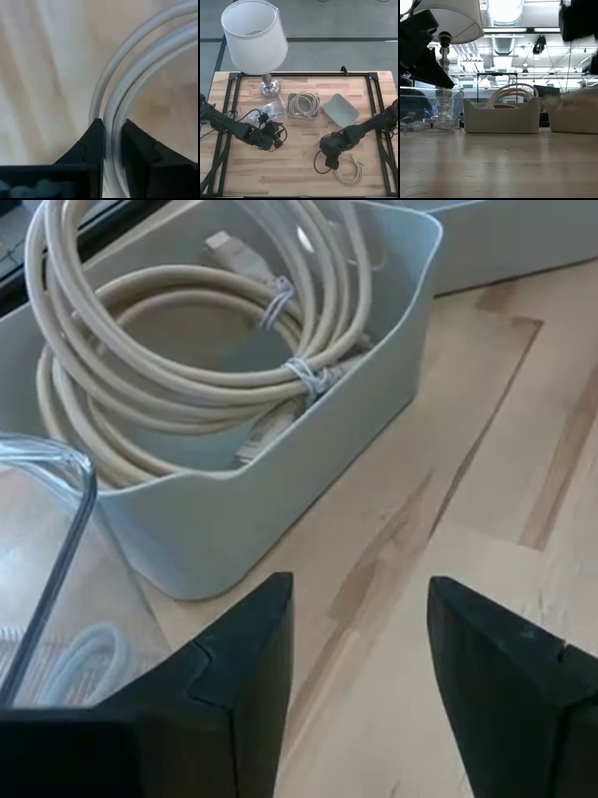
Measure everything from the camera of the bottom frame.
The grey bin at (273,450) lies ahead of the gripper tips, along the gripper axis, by 95 mm.
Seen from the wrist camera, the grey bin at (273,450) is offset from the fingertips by 25 mm to the left.
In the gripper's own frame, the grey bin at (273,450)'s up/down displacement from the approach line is 7 mm up.
